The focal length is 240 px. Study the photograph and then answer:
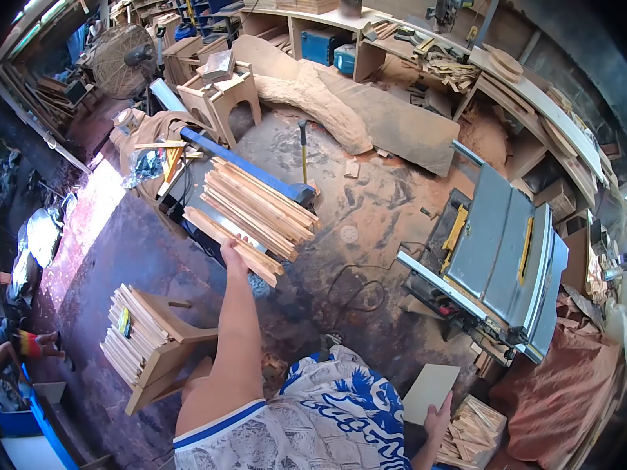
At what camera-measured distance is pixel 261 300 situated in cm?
147.8

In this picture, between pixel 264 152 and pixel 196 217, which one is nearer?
pixel 196 217

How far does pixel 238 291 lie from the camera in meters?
0.528

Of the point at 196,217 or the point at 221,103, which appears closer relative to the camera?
the point at 196,217

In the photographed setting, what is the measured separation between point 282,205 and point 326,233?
0.978 meters

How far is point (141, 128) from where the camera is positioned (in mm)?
996

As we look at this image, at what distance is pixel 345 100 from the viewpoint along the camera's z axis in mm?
1801

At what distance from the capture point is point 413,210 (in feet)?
5.867

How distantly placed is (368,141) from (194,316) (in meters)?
1.922

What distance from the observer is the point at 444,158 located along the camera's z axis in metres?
1.601

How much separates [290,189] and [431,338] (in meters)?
1.444

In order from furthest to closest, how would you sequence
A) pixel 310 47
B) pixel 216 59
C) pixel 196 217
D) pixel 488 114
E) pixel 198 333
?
1. pixel 310 47
2. pixel 488 114
3. pixel 216 59
4. pixel 198 333
5. pixel 196 217

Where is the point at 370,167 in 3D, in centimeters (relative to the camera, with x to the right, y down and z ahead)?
(47.3, -56.0, 190.5)

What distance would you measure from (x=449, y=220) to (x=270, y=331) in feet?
4.082

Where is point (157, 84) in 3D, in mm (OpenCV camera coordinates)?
(-1211, -1218, 1321)

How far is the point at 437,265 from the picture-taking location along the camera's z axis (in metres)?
0.997

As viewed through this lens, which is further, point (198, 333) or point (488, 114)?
point (488, 114)

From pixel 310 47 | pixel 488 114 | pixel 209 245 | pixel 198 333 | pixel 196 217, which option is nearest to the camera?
pixel 196 217

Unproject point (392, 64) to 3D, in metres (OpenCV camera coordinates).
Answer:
(0.940, -2.006, 2.197)

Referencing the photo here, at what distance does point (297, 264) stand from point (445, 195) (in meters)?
1.304

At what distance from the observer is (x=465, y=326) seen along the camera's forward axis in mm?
766

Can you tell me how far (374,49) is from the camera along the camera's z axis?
154.6 cm

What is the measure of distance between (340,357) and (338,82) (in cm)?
201.1
